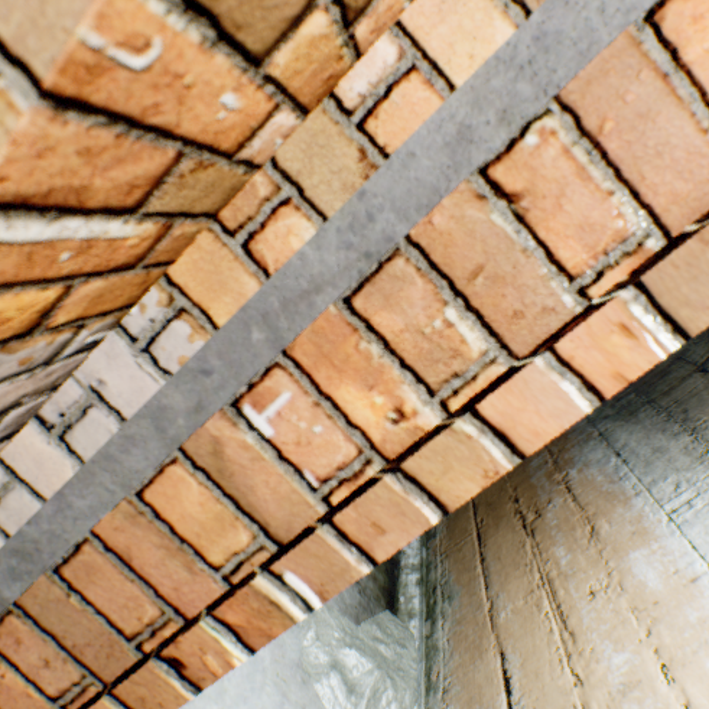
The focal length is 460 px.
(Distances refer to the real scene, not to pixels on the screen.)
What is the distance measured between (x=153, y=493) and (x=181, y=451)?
8cm

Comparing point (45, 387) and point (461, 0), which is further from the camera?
point (45, 387)

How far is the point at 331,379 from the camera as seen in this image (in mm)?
554

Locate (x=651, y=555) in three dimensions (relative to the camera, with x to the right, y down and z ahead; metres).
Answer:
(1.26, 0.85, 1.93)

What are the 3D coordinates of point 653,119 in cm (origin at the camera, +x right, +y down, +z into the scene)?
(29, -23, 43)

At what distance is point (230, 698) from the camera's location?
178 cm

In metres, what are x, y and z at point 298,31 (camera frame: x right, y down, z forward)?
(-0.04, -0.23, 0.32)

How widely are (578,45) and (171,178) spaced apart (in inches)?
14.4

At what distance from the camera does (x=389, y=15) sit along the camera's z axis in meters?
0.40

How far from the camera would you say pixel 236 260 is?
1.68 ft

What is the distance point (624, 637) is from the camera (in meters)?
1.76

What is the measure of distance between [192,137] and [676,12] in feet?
1.48

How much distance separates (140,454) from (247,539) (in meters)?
0.18

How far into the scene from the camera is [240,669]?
1.88 metres

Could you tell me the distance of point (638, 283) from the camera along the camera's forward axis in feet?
1.45

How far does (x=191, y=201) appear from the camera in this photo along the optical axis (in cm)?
42

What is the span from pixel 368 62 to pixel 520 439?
419 millimetres

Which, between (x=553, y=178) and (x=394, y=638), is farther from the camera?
(x=394, y=638)

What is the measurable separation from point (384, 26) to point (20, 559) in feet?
2.54

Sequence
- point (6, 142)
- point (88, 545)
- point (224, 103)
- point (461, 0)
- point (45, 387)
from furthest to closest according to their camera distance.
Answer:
point (88, 545) > point (45, 387) > point (461, 0) > point (224, 103) > point (6, 142)

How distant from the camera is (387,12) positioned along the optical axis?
40 centimetres

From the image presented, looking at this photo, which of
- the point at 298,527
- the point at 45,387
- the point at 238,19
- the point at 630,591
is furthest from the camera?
the point at 630,591
